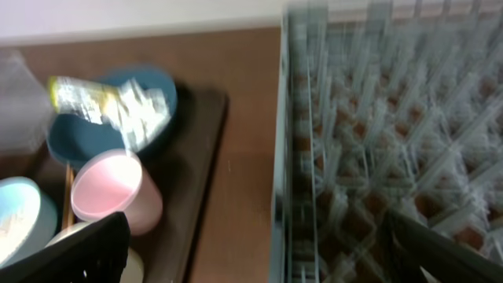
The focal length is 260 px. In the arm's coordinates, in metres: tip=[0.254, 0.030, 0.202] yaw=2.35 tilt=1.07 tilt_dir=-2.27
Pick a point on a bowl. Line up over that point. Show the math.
Bowl: at (79, 138)
Going straight down, the gripper lands: below the picture
Error right in the picture ≈ -0.308 m
Error up in the picture ≈ 0.214 m
Picture right, in the arm's axes = (cos(yaw), sin(yaw)) = (cos(2.35), sin(2.35)) = (-0.703, 0.711)
Picture up, in the arm's axes = (-sin(yaw), cos(yaw)) = (-0.711, -0.703)
Move = error right × picture right + error up × picture up = -0.308 × (-0.703, 0.711) + 0.214 × (-0.711, -0.703) = (0.064, -0.369) m
Target = tip + move = (0.254, 0.030) + (0.064, -0.369) = (0.318, -0.339) m
Distance to move = √(0.064² + (-0.369)²) = 0.375 m
Already lined up (within 0.02 m)? 0.375 ≥ 0.02, so no
